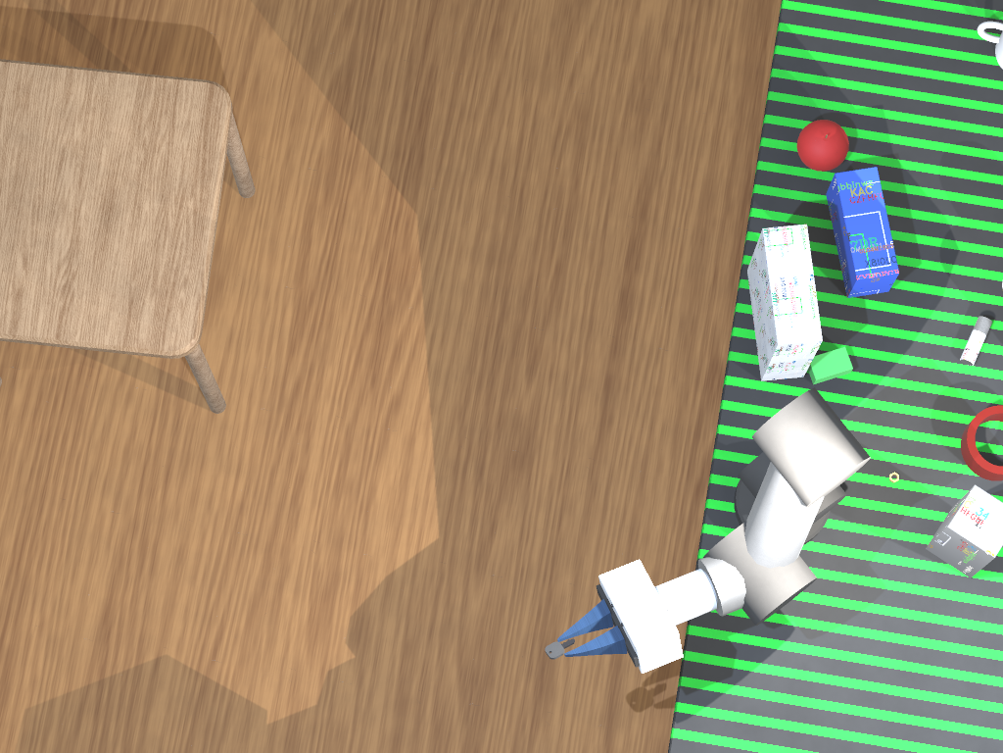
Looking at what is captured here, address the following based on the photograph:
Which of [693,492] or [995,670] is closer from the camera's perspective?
[995,670]

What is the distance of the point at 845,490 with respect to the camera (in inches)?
139.73

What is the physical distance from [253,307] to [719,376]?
797mm

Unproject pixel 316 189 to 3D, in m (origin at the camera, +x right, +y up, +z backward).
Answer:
(-0.317, 0.320, -4.309)

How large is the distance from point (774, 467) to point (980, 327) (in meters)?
0.590

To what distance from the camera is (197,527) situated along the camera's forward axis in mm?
4171

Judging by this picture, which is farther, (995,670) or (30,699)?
(30,699)

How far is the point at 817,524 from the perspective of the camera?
350.2 centimetres

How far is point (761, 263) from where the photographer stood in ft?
11.363

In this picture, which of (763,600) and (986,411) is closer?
(763,600)

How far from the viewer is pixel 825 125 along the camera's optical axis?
360.8cm

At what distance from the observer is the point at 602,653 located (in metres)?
3.203

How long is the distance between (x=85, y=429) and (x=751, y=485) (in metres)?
1.316

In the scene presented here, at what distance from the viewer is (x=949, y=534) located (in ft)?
11.116

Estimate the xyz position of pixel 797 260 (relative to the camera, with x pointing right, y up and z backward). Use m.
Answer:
(0.402, 0.157, -3.408)

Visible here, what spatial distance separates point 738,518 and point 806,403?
45.7cm

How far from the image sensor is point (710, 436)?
4.212 meters
